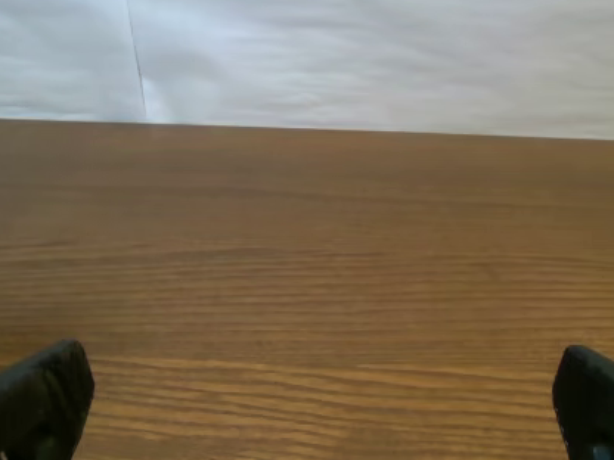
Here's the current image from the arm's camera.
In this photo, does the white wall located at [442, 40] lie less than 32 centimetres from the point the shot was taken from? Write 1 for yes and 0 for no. 0
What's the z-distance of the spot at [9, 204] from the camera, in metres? Approximately 0.47 metres.
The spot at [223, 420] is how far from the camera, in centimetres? The camera is 28 centimetres from the spot at [223, 420].
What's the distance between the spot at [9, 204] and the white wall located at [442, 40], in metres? Approximately 0.50 metres.
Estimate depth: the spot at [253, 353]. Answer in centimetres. Depth: 32 centimetres.
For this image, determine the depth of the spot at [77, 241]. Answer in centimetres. Roughly 42 centimetres.
